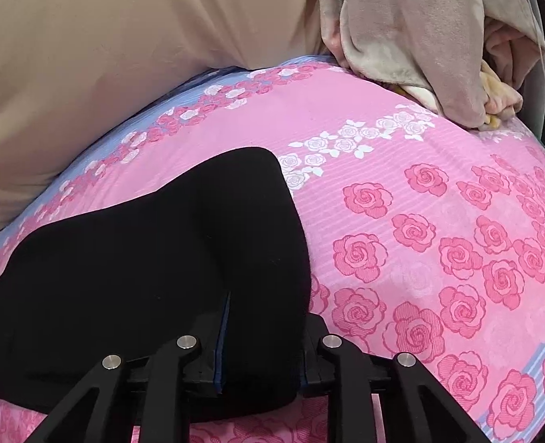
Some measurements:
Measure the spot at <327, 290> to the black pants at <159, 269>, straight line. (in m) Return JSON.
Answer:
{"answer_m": 0.115}
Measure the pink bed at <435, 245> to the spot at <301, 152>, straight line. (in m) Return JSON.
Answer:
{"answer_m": 0.141}
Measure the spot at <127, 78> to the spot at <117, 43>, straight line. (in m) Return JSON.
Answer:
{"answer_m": 0.083}
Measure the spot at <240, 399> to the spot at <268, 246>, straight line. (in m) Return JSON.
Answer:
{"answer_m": 0.082}
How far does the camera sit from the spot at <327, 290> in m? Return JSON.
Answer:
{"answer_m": 0.133}
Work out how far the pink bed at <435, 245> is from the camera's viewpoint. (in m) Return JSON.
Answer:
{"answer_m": 0.133}
